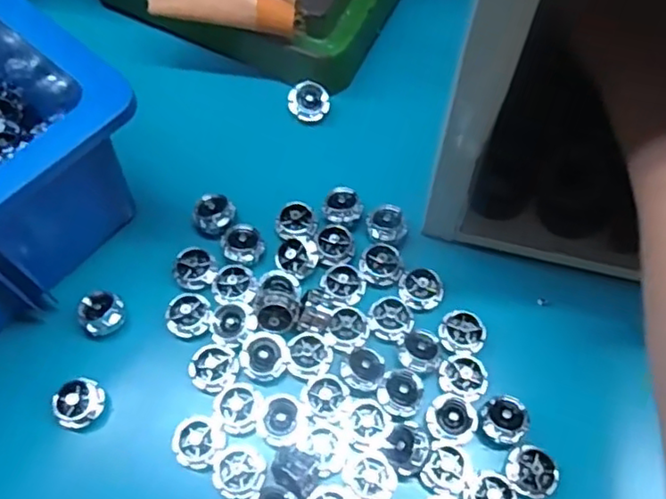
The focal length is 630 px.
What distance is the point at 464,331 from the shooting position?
353 millimetres

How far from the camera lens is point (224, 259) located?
0.370 meters

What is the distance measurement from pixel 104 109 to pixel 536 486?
0.912ft

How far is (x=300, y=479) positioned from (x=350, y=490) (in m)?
0.025

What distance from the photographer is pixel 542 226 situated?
384 millimetres

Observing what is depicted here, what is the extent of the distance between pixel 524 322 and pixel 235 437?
17.7 cm

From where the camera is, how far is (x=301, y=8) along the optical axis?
1.316 feet

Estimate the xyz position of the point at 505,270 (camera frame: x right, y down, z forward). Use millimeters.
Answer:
(103, 13, 378)

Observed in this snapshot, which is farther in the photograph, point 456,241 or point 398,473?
point 456,241

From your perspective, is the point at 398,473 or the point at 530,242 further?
the point at 530,242

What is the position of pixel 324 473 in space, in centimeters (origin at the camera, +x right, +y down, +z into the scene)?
(-0.4, 11.3, 31.9)

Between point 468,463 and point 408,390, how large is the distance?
46 millimetres

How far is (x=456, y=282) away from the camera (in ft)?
1.252

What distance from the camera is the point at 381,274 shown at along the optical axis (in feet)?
1.210

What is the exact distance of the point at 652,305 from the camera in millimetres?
243

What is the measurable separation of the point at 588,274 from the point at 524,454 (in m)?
0.110

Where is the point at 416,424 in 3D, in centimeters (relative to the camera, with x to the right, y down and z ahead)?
(4.3, 9.0, 32.7)

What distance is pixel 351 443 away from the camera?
12.80 inches

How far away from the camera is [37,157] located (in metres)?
0.281

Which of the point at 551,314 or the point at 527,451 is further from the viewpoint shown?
the point at 551,314

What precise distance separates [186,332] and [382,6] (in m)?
0.259
